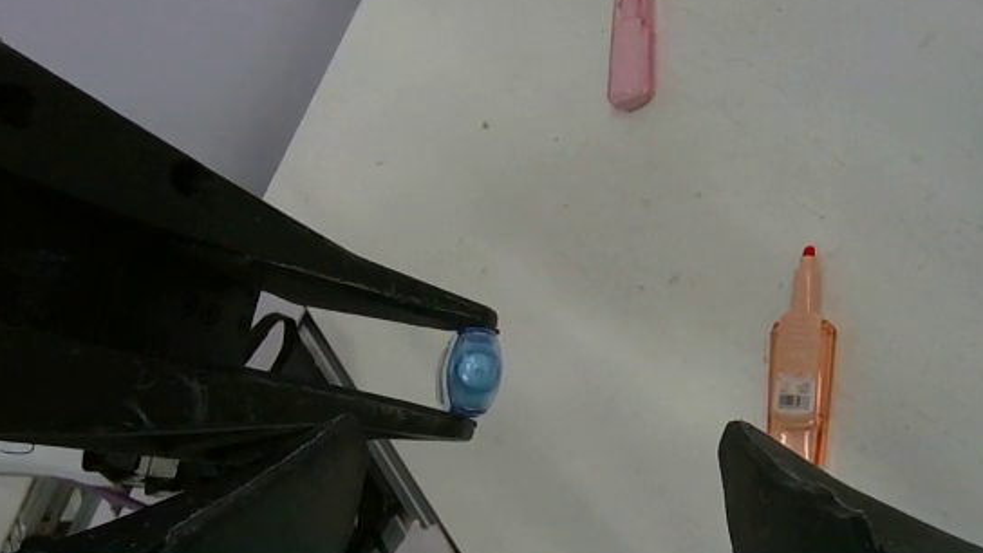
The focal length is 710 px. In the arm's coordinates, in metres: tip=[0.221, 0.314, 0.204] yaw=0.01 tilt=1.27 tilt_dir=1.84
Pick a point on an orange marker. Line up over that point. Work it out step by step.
Orange marker: at (801, 362)
Spot straight below the gripper: (847, 504)
Offset right in the picture ~ -0.008 m
Offset up in the picture ~ 0.057 m
Picture right, in the arm's axes = (cos(yaw), sin(yaw)) = (cos(0.01), sin(0.01)) = (1.000, 0.010)
Picture up, in the arm's axes = (-sin(yaw), cos(yaw)) = (-0.010, 1.000)
Move = offset right * picture right + offset up * picture up = -0.008 * (1.000, 0.010) + 0.057 * (-0.010, 1.000) = (-0.009, 0.057) m
Target = tip + move = (0.221, 0.314) + (-0.009, 0.057) = (0.212, 0.371) m
Distance to move = sqrt((-0.009)**2 + 0.057**2) = 0.058 m
Lined up before the move (within 0.02 m)? 0.058 >= 0.02, so no
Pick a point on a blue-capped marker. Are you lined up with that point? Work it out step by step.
Blue-capped marker: at (472, 358)
Spot straight below the gripper: (847, 504)
Offset right in the picture ~ -0.021 m
Offset up in the picture ~ 0.020 m
Picture right, in the arm's axes = (cos(yaw), sin(yaw)) = (cos(0.01), sin(0.01)) = (1.000, 0.010)
Picture up, in the arm's axes = (-sin(yaw), cos(yaw)) = (-0.010, 1.000)
Move = offset right * picture right + offset up * picture up = -0.021 * (1.000, 0.010) + 0.020 * (-0.010, 1.000) = (-0.021, 0.020) m
Target = tip + move = (0.221, 0.314) + (-0.021, 0.020) = (0.200, 0.334) m
Distance to move = sqrt((-0.021)**2 + 0.020**2) = 0.029 m
Lined up (within 0.02 m)? 0.029 >= 0.02, so no
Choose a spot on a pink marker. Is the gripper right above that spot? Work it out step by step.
Pink marker: at (633, 28)
Spot straight below the gripper: (847, 504)
Offset right in the picture ~ -0.082 m
Offset up in the picture ~ 0.263 m
Picture right, in the arm's axes = (cos(yaw), sin(yaw)) = (cos(0.01), sin(0.01)) = (1.000, 0.010)
Picture up, in the arm's axes = (-sin(yaw), cos(yaw)) = (-0.010, 1.000)
Move = offset right * picture right + offset up * picture up = -0.082 * (1.000, 0.010) + 0.263 * (-0.010, 1.000) = (-0.085, 0.262) m
Target = tip + move = (0.221, 0.314) + (-0.085, 0.262) = (0.136, 0.576) m
Distance to move = sqrt((-0.085)**2 + 0.262**2) = 0.275 m
Lined up (within 0.02 m)? 0.275 >= 0.02, so no
